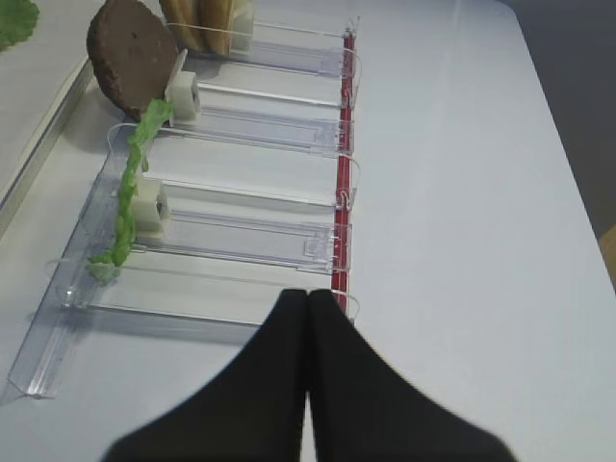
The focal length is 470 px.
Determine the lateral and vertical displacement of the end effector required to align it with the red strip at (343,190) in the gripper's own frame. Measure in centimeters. right: 2.8 cm, down: 5.0 cm
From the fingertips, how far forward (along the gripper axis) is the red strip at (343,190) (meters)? 0.252 m
